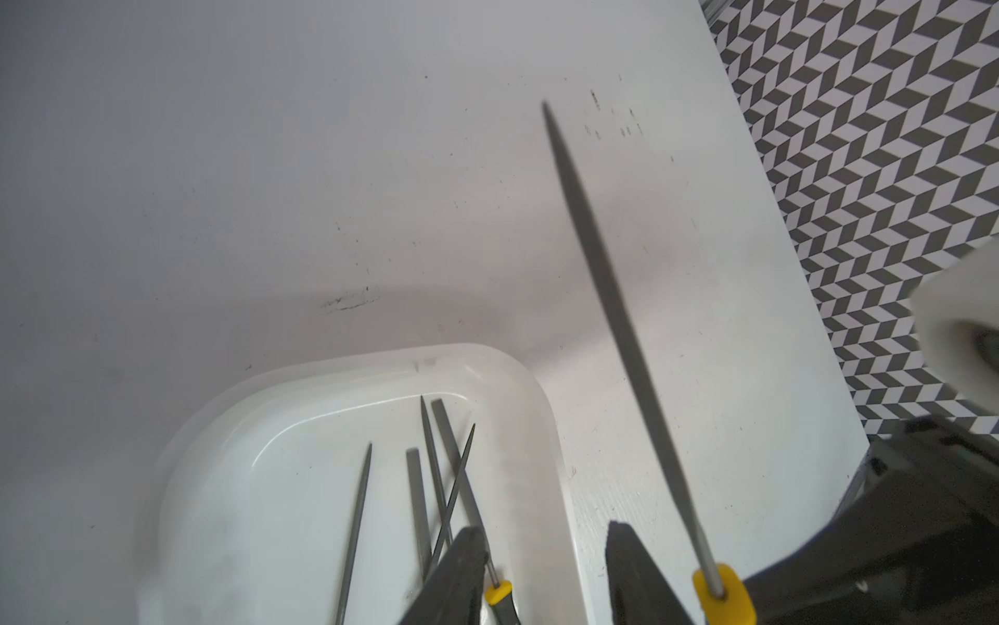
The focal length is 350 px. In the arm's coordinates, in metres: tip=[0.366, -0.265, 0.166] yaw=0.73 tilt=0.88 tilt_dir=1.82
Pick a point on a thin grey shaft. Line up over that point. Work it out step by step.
Thin grey shaft: at (362, 487)
Going straight down, the gripper lands at: (401, 473)
Gap right in the image ≈ -0.023 m
Gap up in the image ≈ -0.006 m
Image right, in the arm's axes = (cos(yaw), sin(yaw)) = (cos(0.73), sin(0.73)) = (0.745, 0.667)
Image up, in the arm's axes = (-sin(yaw), cos(yaw)) = (-0.667, 0.745)
Move = gap right × image right + gap up × image up = -0.023 × (0.745, 0.667) + (-0.006) × (-0.667, 0.745) = (-0.013, -0.020) m
New position = tip + move = (0.366, -0.265) + (-0.013, -0.020) = (0.353, -0.285) m
Distance to move = √((-0.013)² + (-0.020)²) = 0.024 m
Lined up before moving (within 0.02 m)? 0.024 ≥ 0.02, so no
